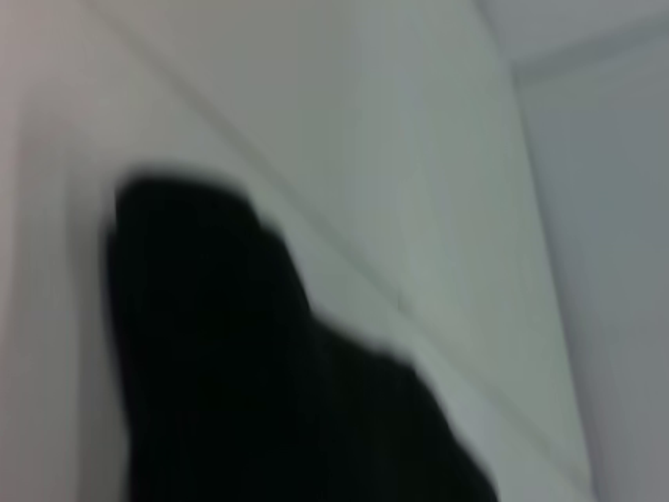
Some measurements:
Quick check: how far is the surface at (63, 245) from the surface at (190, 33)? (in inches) 5.7 in
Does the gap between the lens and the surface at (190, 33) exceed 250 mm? yep
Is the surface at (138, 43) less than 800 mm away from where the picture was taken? yep
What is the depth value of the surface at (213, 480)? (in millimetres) 282 mm
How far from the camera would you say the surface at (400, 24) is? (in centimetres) 69.1 cm
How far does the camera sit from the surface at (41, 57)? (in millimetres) 303 mm
